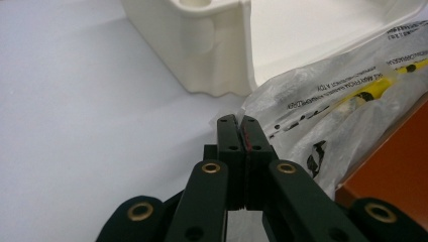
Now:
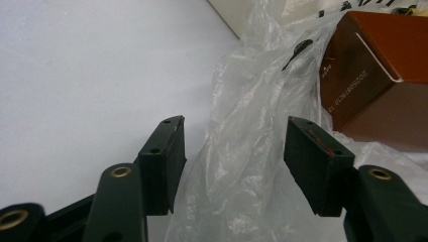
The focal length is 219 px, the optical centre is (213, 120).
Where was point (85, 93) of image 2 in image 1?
[42, 183]
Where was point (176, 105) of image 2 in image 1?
[137, 181]
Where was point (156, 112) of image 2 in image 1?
[118, 193]
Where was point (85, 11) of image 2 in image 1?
[39, 83]
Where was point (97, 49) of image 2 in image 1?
[53, 128]
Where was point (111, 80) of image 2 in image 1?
[69, 162]
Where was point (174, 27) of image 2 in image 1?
[131, 88]
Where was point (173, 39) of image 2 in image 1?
[131, 103]
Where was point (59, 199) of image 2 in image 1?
out of view
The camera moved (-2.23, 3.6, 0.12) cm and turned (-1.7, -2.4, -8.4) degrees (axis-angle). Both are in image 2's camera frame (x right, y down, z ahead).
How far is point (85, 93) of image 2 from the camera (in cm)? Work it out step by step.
Match in image 1: (42, 183)
Lens distortion: small
Corrected for the turn = (42, 183) rotated by (1.7, 2.4, 8.4) degrees = (51, 150)
Parallax in y = 150 - 93 = 57 px
Pixels from centre = 150 - 120 = 30 px
Depth = (focal length * move down - pixels from centre * move ahead) / parallax = (219 * 3.6 - 30 * 0.12) / 57 = (788.4 - 3.6) / 57 = 784.8 / 57 = 13.8 cm
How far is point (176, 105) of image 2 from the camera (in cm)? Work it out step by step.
Match in image 1: (137, 181)
Lens distortion: small
Corrected for the turn = (137, 181) rotated by (1.7, 2.4, 8.4) degrees = (140, 162)
Parallax in y = 162 - 105 = 57 px
Pixels from centre = 162 - 120 = 42 px
Depth = (focal length * move down - pixels from centre * move ahead) / parallax = (219 * 3.6 - 42 * 0.12) / 57 = (788.4 - 5.04) / 57 = 783.36 / 57 = 13.7 cm
